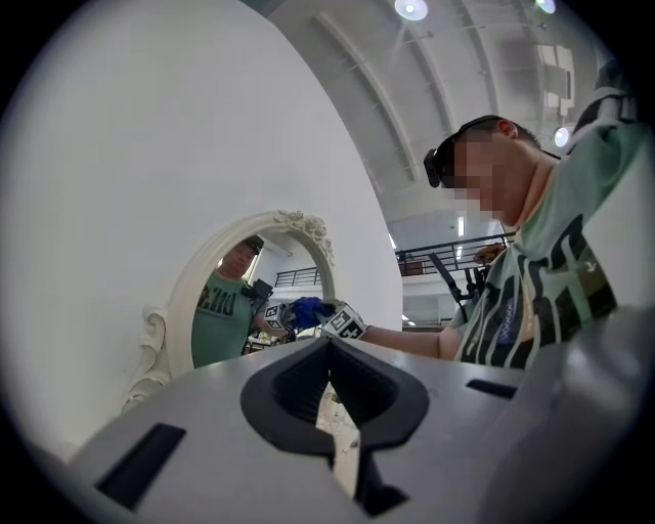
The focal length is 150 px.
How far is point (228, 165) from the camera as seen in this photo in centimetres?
33.4

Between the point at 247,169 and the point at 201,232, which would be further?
the point at 247,169

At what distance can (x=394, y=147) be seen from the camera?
383.7cm

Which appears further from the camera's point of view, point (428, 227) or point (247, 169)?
point (428, 227)

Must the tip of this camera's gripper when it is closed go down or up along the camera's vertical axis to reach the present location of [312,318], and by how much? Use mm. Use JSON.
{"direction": "down", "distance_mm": 136}

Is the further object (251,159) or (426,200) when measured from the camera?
(426,200)

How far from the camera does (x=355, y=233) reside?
2.985ft

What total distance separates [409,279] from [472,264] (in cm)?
198.8

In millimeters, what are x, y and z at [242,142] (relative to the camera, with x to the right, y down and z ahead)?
(-262, -367, 366)

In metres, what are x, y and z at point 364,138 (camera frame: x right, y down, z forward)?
(1.080, -3.623, 3.737)

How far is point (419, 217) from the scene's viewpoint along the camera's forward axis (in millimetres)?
4996

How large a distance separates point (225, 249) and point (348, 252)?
0.582 metres

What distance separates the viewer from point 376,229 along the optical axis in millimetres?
1303

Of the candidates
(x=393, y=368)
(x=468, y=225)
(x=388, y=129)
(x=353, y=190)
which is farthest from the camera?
(x=468, y=225)

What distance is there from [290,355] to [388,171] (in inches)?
229.20

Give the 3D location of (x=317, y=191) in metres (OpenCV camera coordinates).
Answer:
(-0.045, -0.315, 0.651)

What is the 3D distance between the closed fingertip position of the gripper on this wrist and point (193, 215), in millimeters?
369

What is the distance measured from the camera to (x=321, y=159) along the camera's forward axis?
739mm

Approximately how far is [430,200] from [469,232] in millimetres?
1964

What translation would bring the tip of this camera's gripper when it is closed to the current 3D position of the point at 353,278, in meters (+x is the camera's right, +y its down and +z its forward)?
(0.123, 0.030, 0.663)

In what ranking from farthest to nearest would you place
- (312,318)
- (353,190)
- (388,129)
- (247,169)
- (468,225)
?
(468,225)
(388,129)
(353,190)
(312,318)
(247,169)

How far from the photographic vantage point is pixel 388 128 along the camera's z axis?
11.042ft

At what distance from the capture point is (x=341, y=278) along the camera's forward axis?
2.204 ft

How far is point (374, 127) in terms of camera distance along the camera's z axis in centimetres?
341.5

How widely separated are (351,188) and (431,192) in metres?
5.223

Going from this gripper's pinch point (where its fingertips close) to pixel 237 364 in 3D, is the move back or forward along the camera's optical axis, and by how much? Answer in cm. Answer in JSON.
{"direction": "back", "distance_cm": 4.6}

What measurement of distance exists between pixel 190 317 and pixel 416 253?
5.133 m
